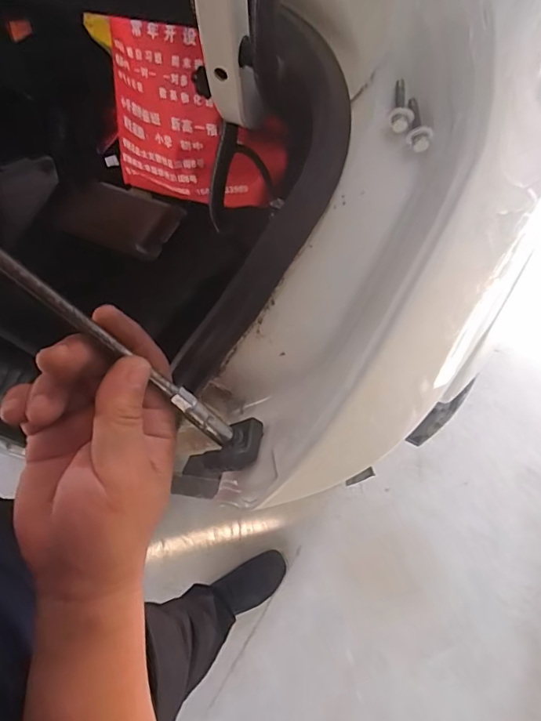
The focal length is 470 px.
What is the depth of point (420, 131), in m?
0.303
